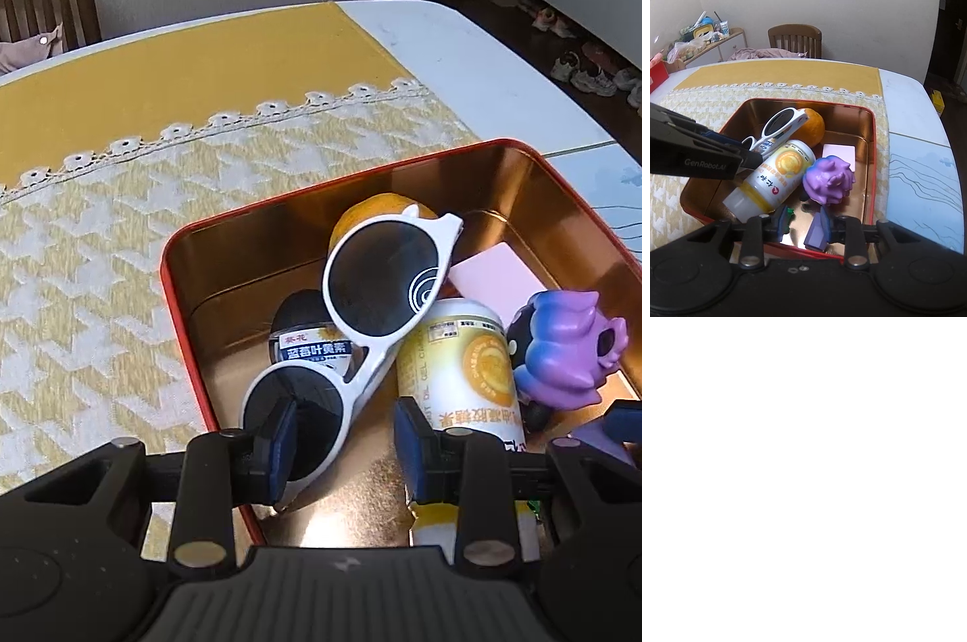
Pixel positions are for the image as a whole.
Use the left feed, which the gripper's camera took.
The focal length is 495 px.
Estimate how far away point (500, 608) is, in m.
0.048
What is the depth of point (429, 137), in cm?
32.6
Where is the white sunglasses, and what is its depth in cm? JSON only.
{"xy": [383, 274], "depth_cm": 17.7}
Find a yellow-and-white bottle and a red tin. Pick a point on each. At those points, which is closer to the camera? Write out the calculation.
Yellow-and-white bottle: pixel (459, 367), depth ≈ 17.1 cm
Red tin: pixel (193, 274), depth ≈ 20.4 cm
Compare the depths: 17.1 < 20.4
Closer: yellow-and-white bottle
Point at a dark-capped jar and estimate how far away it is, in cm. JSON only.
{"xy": [307, 337], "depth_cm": 20.4}
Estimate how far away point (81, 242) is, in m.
0.259
